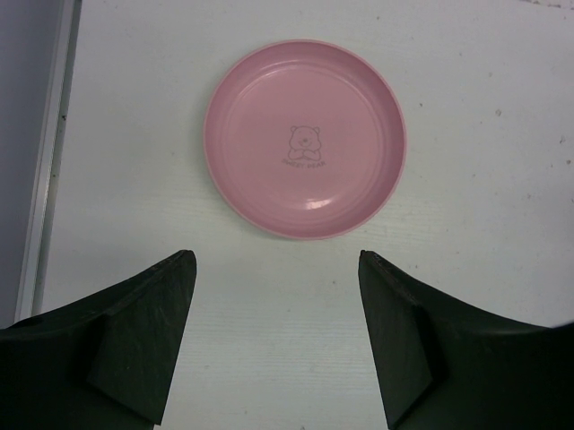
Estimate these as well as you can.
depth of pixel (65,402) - 6.6 cm
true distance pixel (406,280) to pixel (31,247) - 37.3 cm
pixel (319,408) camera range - 36.1 cm
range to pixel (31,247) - 34.2 cm
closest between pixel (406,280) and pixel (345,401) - pixel (406,280)
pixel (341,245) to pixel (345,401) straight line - 16.4 cm
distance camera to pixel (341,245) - 37.1 cm
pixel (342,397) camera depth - 36.4 cm
